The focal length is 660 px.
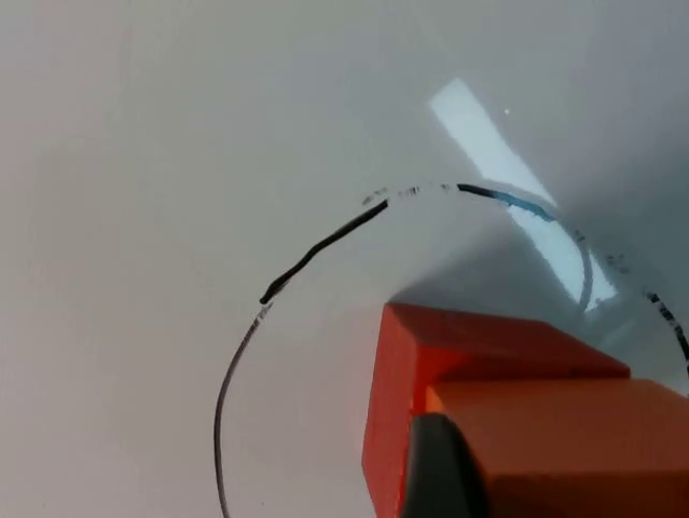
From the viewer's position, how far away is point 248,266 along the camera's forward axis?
19.1 cm

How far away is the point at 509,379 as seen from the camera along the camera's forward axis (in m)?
0.14

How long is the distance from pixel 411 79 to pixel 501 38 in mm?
28

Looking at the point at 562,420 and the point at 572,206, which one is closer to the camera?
the point at 562,420

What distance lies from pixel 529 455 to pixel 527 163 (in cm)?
11.4

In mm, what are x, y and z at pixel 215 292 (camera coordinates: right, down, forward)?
(-37, 10, 191)

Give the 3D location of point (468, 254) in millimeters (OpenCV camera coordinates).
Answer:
(37, -1, 196)

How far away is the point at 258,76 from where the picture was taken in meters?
0.19

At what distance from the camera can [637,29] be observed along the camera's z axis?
0.19m

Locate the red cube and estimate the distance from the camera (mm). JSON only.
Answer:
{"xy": [430, 357], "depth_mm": 143}

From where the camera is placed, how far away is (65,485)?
19.5cm

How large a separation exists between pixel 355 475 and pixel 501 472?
11.4cm

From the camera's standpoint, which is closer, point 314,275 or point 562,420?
point 562,420

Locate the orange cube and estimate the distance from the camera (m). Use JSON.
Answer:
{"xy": [581, 454], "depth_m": 0.100}

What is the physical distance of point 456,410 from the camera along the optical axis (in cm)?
12.0

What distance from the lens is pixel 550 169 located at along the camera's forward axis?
196mm

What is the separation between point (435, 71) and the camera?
0.623 feet
